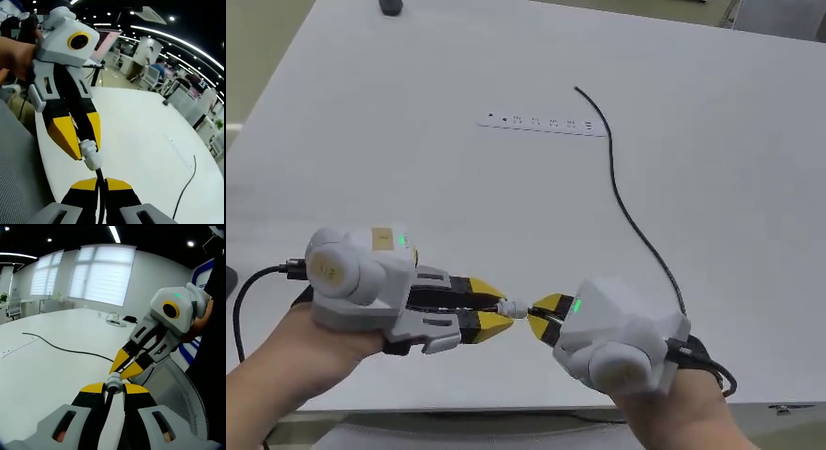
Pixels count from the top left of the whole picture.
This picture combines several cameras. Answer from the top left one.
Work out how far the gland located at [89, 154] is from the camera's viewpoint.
11.0 cm.
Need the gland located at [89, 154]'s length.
3.5 cm.
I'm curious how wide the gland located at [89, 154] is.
1.6 cm.
